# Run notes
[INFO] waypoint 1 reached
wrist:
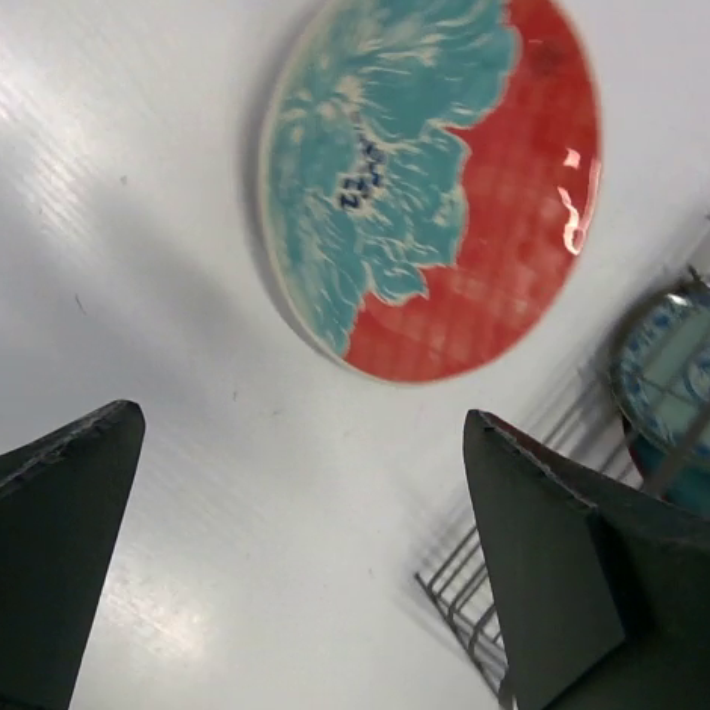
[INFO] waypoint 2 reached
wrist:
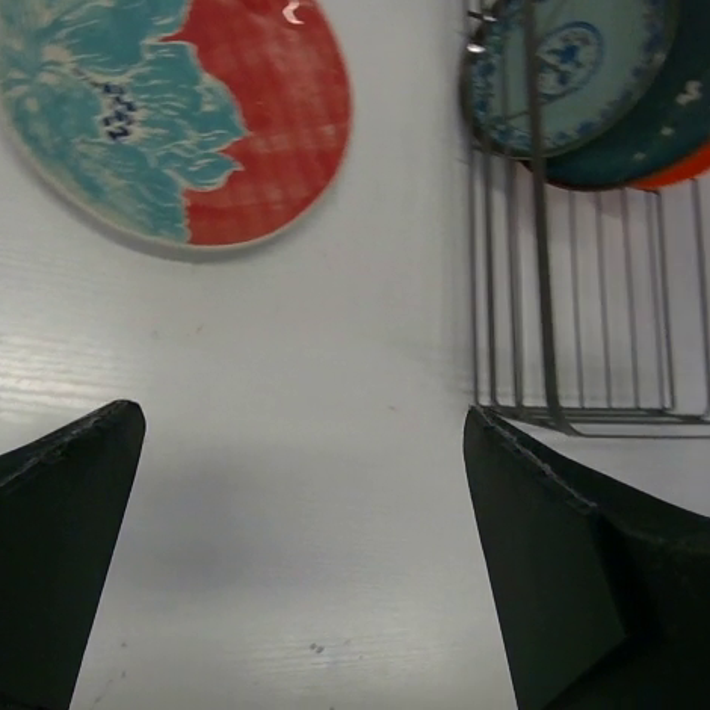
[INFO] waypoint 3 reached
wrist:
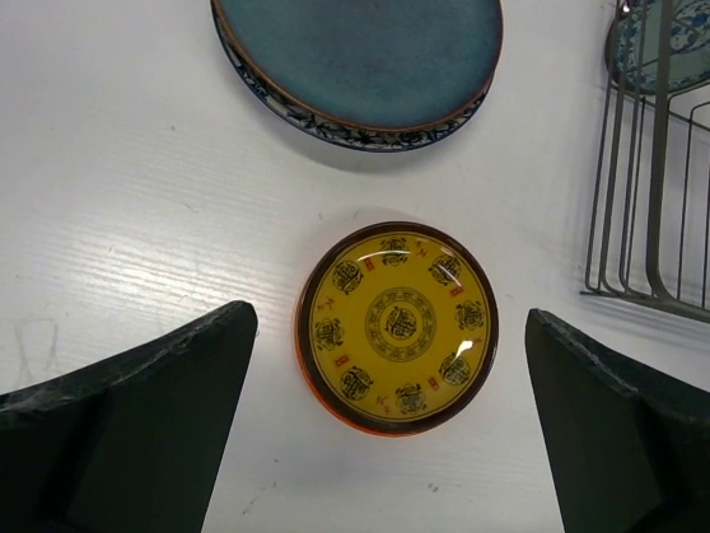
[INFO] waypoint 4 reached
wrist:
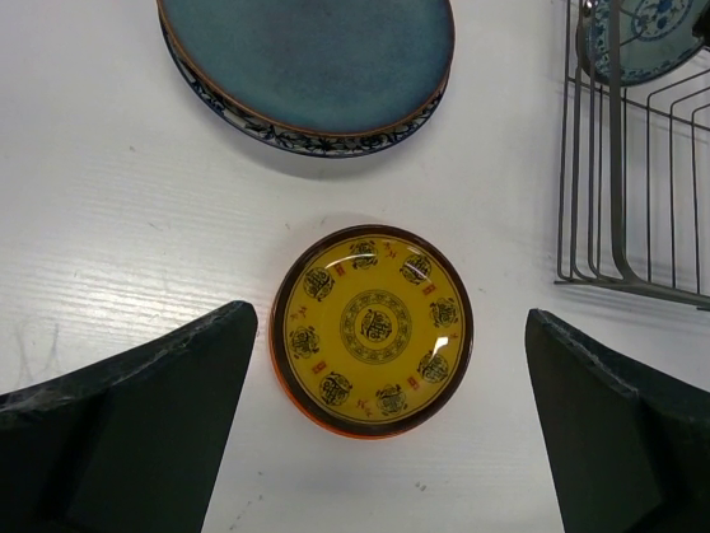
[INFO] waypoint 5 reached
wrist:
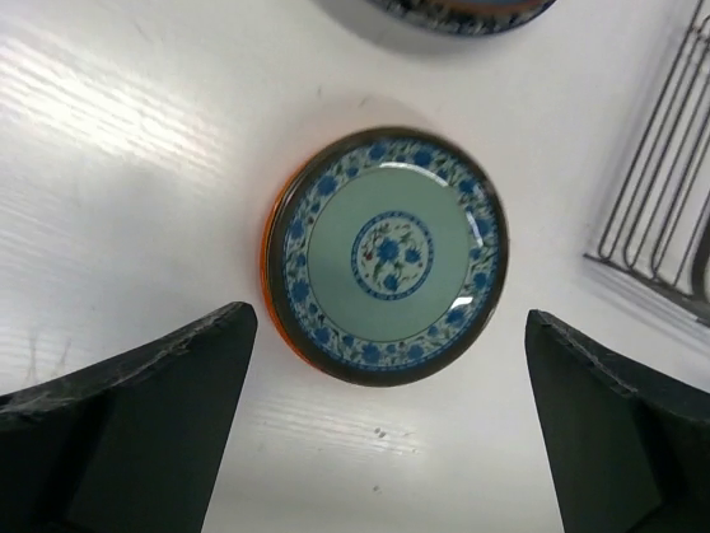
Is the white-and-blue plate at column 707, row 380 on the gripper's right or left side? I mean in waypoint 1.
Right
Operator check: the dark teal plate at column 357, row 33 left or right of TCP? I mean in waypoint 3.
Left
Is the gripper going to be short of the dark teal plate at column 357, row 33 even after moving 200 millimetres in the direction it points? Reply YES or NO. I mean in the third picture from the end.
YES
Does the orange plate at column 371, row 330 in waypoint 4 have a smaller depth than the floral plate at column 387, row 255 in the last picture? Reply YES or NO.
NO
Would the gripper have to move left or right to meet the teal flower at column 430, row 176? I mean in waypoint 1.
Right
